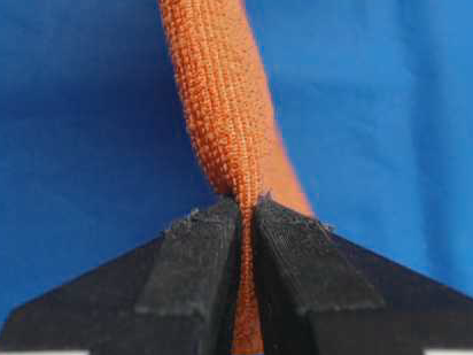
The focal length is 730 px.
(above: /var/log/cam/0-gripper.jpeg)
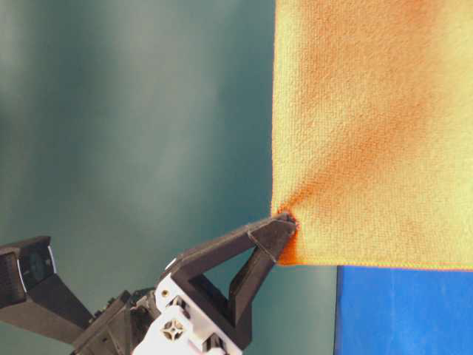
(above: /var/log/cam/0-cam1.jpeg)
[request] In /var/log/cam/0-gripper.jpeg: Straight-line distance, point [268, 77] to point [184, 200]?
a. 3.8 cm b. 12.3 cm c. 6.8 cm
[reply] c.
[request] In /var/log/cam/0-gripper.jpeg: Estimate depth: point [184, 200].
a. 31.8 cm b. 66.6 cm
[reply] a.
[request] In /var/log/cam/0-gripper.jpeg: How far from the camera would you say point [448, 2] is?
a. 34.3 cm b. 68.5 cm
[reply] a.
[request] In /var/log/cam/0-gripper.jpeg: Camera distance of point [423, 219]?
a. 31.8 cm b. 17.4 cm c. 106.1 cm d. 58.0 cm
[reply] a.
